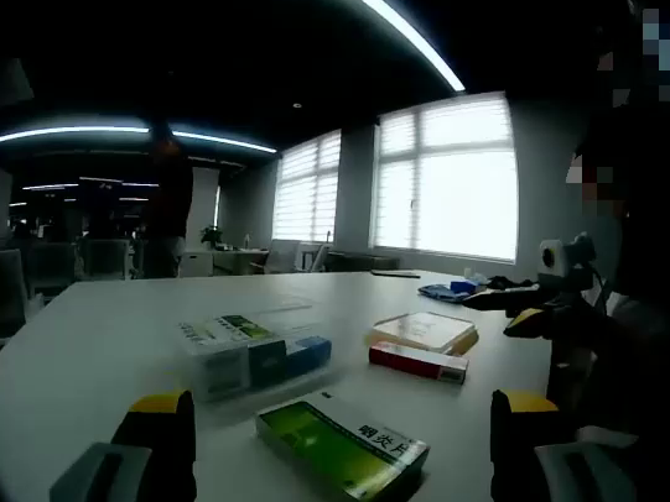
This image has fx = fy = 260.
So how far away from us is the point at column 280, row 147 in this picture? [metres] Answer: 5.03 m.
Distance of the point at column 447, row 479 from the lens? [metres] Answer: 0.13 m.
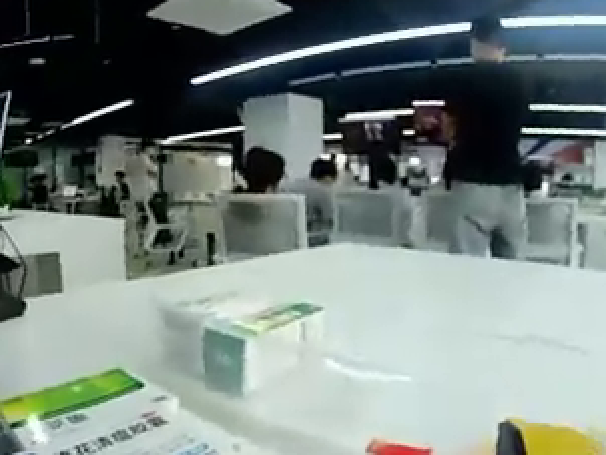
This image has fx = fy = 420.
So how far away from us is the point at column 179, row 171 in this picture? [metres] Answer: 4.98 m.
Distance of the point at column 336, row 411 from the lens? [metres] Answer: 0.33 m.
